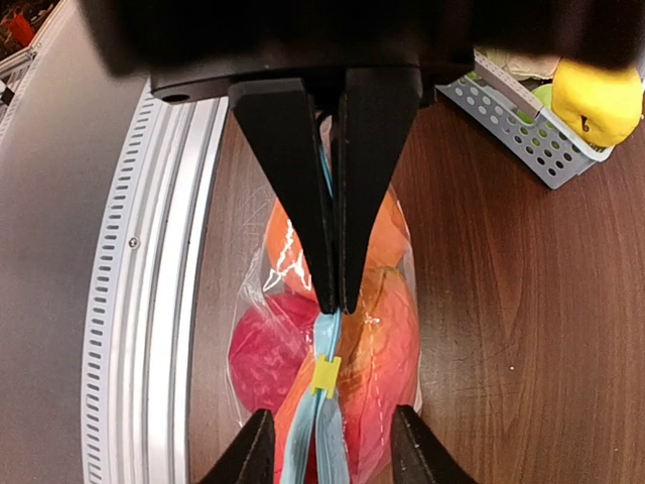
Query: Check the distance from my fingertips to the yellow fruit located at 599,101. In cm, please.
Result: Approximately 24.6 centimeters.
